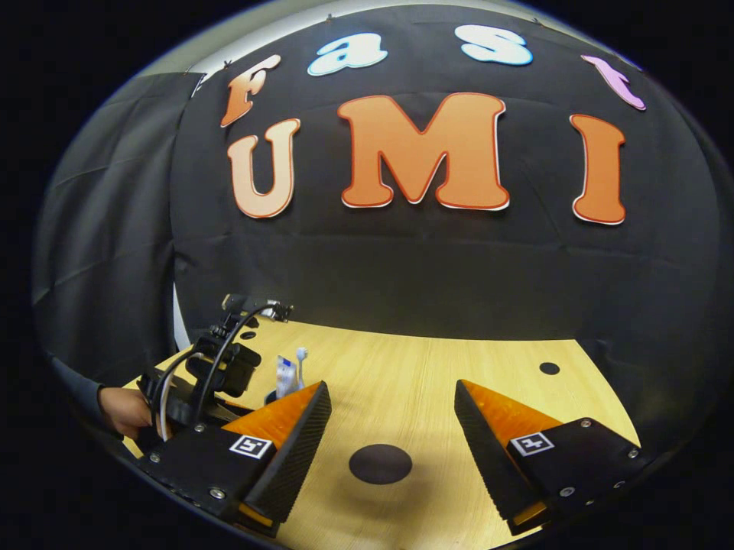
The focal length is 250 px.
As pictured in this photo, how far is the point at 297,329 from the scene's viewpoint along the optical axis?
29.82 inches

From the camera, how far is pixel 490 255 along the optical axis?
0.507 m

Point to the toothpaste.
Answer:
(285, 376)

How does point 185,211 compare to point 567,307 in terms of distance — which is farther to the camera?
point 185,211

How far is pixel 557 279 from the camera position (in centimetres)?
46.7

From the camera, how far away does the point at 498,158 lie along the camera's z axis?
402 millimetres

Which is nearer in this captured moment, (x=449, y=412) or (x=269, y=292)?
(x=449, y=412)

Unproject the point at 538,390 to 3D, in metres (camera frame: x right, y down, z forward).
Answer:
(0.358, 0.265, 0.380)

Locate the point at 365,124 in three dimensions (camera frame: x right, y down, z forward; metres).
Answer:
(-0.008, -0.368, 0.448)

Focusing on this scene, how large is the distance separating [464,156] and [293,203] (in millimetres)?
424

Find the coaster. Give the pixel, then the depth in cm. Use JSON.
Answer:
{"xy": [380, 464], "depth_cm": 27.9}

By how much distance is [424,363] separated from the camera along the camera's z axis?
546 millimetres

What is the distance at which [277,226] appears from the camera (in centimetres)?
65.4

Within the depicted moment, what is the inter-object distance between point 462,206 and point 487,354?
0.401 metres

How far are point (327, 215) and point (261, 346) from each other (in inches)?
17.91

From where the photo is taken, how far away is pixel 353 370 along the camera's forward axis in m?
0.543

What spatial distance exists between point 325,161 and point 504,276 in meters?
0.509

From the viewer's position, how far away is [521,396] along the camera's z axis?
378 millimetres

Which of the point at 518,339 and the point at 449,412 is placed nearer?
the point at 449,412
